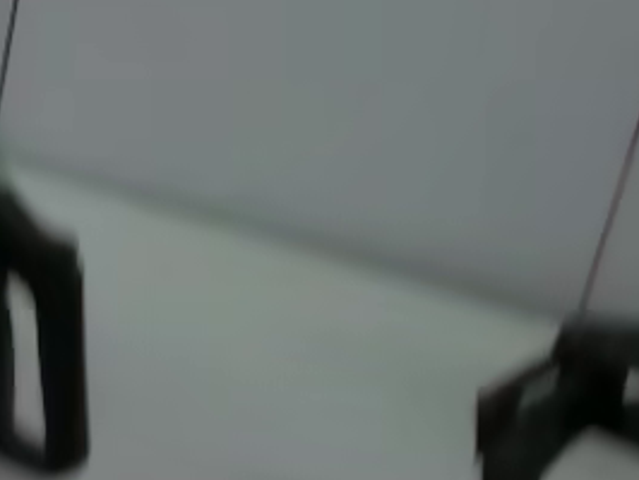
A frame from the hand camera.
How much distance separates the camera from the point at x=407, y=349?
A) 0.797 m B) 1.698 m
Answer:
A) 0.797 m
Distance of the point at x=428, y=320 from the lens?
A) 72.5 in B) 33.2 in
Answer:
B) 33.2 in
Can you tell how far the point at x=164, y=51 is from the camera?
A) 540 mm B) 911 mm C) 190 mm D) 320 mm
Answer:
B) 911 mm
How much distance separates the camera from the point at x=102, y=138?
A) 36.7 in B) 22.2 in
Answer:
A) 36.7 in
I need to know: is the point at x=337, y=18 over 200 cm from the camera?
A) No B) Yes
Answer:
A) No
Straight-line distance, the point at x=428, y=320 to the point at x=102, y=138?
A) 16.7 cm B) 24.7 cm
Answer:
B) 24.7 cm
